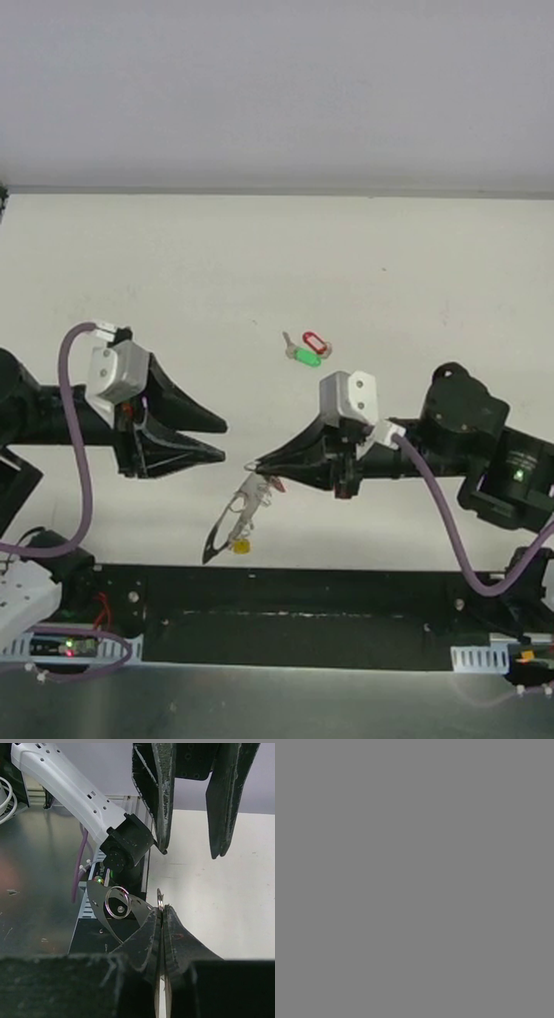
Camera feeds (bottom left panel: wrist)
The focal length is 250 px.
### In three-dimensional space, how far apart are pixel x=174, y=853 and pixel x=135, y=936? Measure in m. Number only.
0.503

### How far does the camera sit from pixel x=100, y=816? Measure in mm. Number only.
421

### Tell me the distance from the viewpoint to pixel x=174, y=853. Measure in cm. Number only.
58.4

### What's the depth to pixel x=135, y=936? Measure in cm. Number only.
9.7

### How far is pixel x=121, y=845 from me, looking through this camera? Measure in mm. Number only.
419

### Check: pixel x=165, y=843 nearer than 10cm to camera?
no

